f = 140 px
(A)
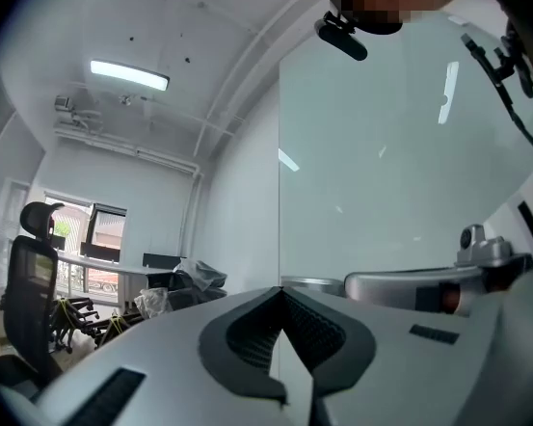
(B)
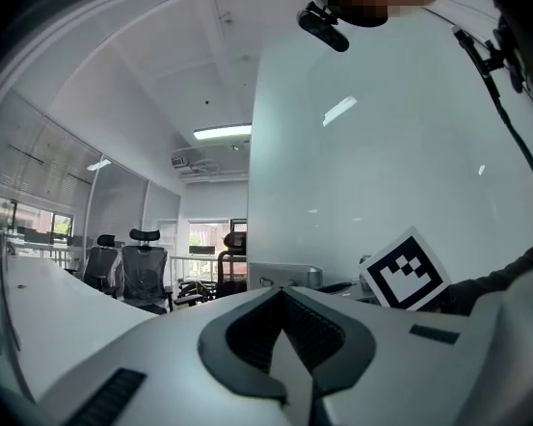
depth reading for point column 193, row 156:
13.9 ft
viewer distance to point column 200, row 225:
14.5 ft
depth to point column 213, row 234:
14.3 ft
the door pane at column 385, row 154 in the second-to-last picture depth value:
0.9 ft
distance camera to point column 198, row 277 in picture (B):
12.6 ft
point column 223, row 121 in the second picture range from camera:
10.3 ft
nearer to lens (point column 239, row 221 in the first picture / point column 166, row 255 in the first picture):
point column 239, row 221 in the first picture
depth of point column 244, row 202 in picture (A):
5.6 ft
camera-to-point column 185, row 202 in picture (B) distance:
14.5 ft
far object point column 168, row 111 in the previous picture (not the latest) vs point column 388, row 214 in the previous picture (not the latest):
point column 168, row 111 in the previous picture (not the latest)
